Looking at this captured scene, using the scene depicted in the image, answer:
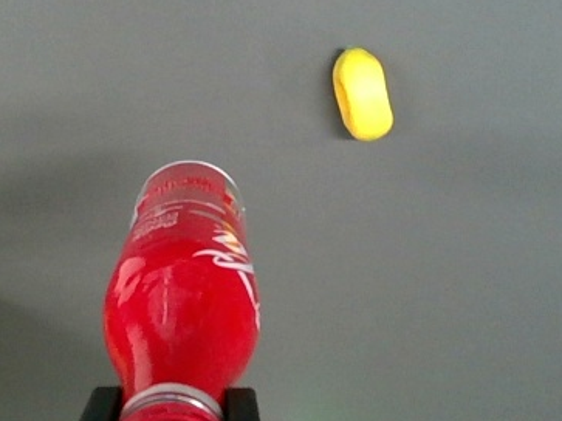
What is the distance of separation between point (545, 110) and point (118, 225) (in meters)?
0.44

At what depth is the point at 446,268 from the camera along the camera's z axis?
2.221 ft

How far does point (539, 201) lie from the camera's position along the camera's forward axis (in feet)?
2.15

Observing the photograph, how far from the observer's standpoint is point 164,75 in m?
0.54

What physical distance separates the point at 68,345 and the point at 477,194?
473 millimetres

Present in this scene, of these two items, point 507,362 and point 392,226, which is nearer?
point 392,226

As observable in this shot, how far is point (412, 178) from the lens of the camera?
624mm

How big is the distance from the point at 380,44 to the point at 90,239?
1.119 ft

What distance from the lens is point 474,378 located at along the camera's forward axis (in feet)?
2.47

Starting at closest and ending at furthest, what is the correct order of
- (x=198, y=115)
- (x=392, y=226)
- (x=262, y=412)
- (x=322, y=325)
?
(x=198, y=115) < (x=392, y=226) < (x=322, y=325) < (x=262, y=412)

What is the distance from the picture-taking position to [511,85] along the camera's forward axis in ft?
1.96

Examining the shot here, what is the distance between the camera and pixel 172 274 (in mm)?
171

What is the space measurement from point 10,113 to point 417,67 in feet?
1.26

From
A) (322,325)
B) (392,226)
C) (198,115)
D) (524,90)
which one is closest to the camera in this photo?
(198,115)

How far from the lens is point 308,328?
2.254ft

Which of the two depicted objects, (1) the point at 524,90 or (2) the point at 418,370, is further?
(2) the point at 418,370

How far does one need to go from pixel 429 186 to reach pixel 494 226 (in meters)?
0.09

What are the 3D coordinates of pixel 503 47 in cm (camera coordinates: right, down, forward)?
(20.3, -15.1, 58.0)

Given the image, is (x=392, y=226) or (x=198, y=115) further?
(x=392, y=226)

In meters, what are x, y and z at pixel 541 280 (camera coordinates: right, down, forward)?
(0.286, 0.079, 0.702)

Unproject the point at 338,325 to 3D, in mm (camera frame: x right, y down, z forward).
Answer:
(63, 131, 690)

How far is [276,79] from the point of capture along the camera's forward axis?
0.56 m

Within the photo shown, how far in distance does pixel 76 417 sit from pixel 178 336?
2.058ft
